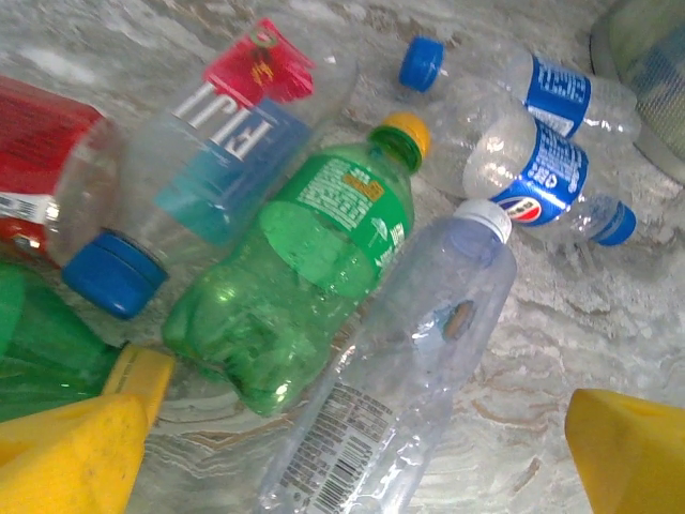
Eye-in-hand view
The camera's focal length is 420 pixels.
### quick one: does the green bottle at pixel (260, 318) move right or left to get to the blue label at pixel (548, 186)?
right

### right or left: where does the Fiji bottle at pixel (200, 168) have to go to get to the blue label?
right

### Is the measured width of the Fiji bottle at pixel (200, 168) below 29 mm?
no

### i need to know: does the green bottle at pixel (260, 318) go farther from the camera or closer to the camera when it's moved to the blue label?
farther

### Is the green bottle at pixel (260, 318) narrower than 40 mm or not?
no

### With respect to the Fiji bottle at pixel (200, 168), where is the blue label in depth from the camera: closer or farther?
farther

